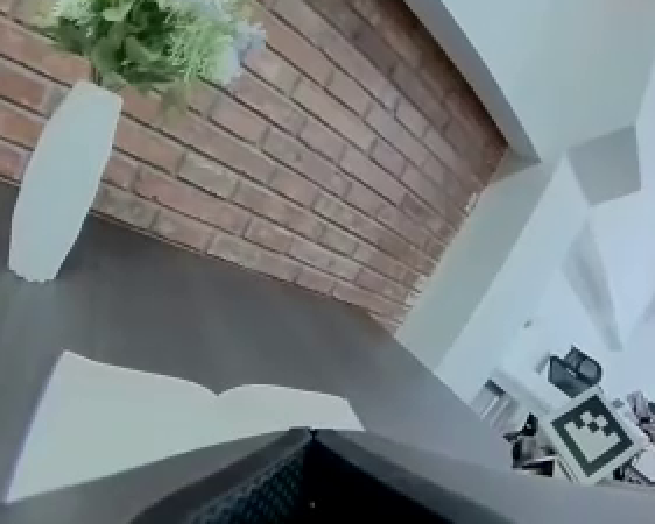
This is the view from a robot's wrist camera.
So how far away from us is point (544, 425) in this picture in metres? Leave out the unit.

0.232

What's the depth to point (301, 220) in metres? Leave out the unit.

0.783

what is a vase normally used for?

it's normally used for holding flowers or plants.

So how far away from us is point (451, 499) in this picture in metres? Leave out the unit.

0.065

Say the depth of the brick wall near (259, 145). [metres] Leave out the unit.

0.659

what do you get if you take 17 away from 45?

45 minus 17 is 28.

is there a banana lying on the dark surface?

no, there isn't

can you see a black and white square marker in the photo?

yes, there's one with a blocky pattern toward the lower right.

